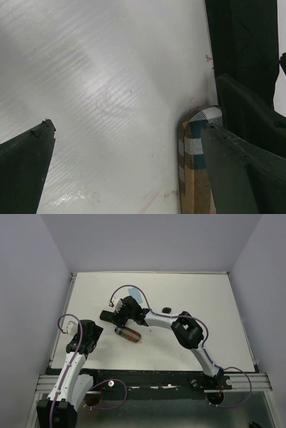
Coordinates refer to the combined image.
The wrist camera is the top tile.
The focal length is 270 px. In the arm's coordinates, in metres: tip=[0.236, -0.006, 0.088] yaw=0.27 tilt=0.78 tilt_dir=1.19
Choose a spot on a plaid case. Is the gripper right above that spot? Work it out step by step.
Plaid case: pixel (196, 201)
Going straight down, the gripper lands at: (82, 95)
Gap right in the picture: about 0.104 m
Gap up in the picture: about -0.122 m
Picture right, in the arm's axes = (cos(yaw), sin(yaw)) = (cos(0.27), sin(0.27)) = (0.964, 0.267)
Picture up, in the arm's axes = (-sin(yaw), cos(yaw)) = (-0.267, 0.964)
Move = gap right * picture right + gap up * picture up = 0.104 * (0.964, 0.267) + (-0.122) * (-0.267, 0.964) = (0.133, -0.090) m
Target = tip + move = (0.236, -0.006) + (0.133, -0.090) = (0.369, -0.096) m
Length of the move = sqrt(0.133^2 + (-0.090)^2) = 0.161 m
Lined up (within 0.02 m)? 0.161 >= 0.02, so no
